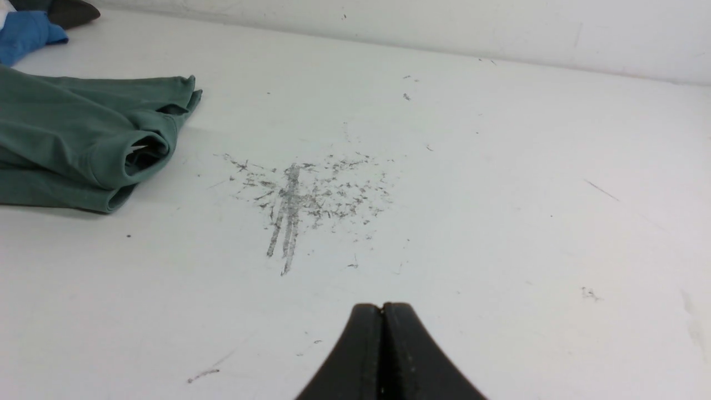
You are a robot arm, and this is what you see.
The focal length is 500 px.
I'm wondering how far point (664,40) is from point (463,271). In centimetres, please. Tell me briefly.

Best guess: 56.3 cm.

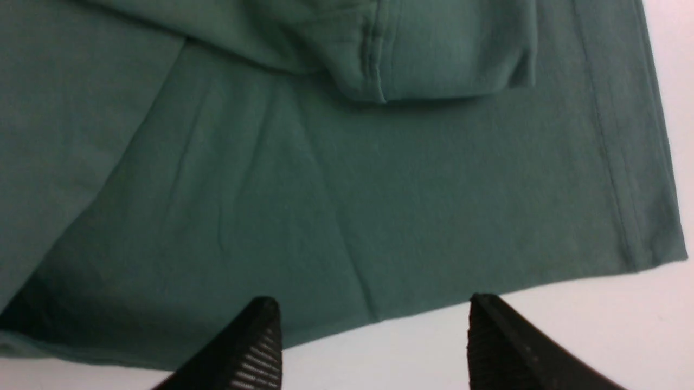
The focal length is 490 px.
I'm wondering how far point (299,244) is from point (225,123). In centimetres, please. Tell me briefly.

Best guess: 6.6 cm.

